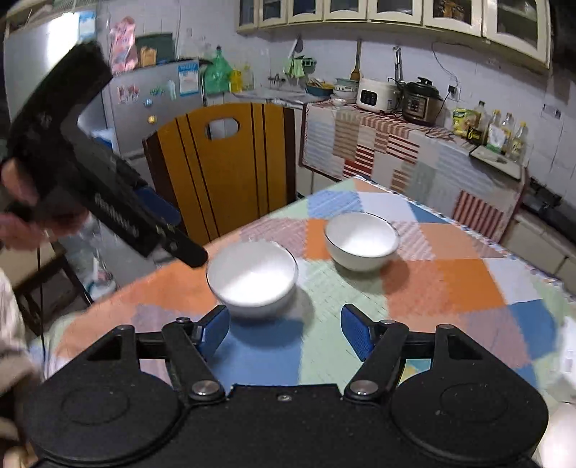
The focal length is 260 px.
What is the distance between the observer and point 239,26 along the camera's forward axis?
169.9 cm

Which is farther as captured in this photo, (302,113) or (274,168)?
(302,113)

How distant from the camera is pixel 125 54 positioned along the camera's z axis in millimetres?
854

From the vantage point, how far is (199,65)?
40.12 inches

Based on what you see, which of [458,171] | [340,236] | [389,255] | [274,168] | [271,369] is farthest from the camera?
[458,171]

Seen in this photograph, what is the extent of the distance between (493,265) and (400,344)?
20.57 inches

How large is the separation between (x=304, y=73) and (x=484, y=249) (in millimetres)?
1864

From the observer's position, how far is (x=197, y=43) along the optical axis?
1.63m

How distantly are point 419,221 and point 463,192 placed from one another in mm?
792

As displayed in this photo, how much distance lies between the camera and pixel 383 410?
0.05m

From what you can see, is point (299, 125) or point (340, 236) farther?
point (299, 125)

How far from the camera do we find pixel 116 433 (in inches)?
1.39

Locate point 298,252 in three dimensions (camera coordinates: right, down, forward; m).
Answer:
(0.025, 0.004, 0.459)

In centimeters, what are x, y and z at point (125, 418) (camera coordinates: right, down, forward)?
(-3.3, 3.5, 4.0)

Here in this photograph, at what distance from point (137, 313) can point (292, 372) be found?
0.24 m

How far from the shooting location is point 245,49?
1.90 m

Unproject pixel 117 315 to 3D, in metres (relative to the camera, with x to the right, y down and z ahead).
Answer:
(-0.255, 0.100, 0.344)

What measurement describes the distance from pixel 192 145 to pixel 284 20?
1.66 metres

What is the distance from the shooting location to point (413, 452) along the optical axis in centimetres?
3.5

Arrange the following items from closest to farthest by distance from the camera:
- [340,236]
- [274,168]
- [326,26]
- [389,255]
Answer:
[389,255], [340,236], [274,168], [326,26]

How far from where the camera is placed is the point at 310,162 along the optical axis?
172.2 cm

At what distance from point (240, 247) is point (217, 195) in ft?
1.06

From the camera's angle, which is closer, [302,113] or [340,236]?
[340,236]
